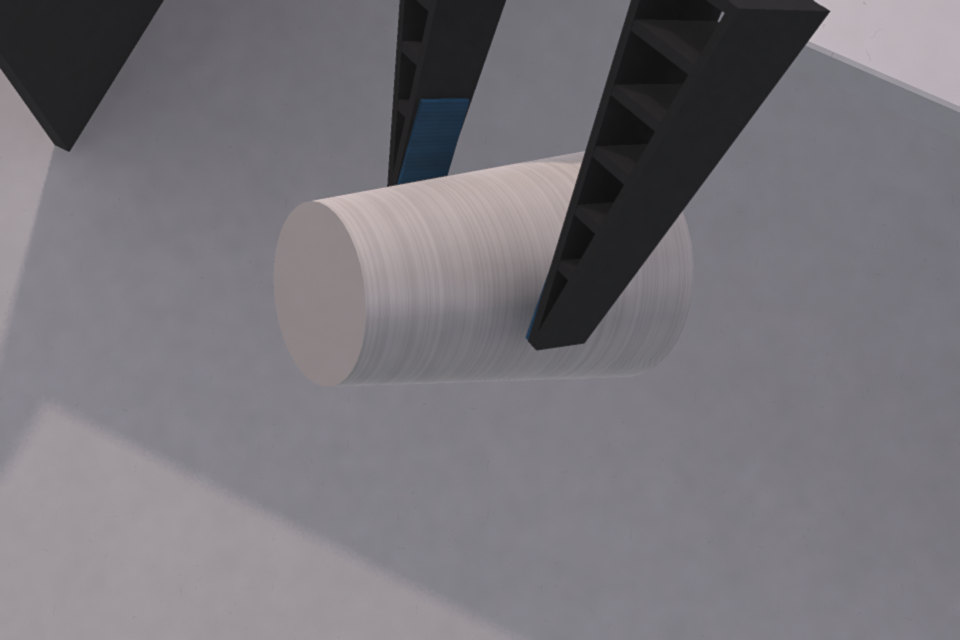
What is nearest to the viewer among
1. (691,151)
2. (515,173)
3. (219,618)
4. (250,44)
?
(691,151)

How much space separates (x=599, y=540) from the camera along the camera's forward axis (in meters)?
1.535

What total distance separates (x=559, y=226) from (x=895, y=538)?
124.7 centimetres

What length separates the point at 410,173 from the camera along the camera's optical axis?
1.384 ft

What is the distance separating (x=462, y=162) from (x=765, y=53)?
1.351 metres

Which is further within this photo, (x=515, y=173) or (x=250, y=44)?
(x=250, y=44)

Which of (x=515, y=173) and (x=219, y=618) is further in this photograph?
(x=219, y=618)

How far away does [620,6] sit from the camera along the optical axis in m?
1.716

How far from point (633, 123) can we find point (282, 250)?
0.349ft

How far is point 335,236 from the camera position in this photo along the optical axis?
369 millimetres

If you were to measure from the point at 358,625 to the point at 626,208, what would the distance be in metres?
1.230

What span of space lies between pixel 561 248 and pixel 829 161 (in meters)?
1.363

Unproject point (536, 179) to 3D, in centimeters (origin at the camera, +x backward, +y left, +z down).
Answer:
(-40.1, -1.6, -3.9)

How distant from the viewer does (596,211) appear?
0.353 metres

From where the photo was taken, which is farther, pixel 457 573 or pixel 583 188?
pixel 457 573

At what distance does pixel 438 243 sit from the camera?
14.68 inches

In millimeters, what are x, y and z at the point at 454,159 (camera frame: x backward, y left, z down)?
(-1660, 29, -185)

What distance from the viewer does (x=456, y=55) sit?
0.406m

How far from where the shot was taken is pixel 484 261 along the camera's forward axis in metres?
0.378

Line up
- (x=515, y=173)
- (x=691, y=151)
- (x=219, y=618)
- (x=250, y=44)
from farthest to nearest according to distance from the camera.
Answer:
1. (x=250, y=44)
2. (x=219, y=618)
3. (x=515, y=173)
4. (x=691, y=151)

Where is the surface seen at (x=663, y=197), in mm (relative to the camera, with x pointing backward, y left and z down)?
(-345, -44, -29)

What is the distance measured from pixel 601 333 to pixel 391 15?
1.368 m

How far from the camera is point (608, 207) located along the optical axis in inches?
14.06
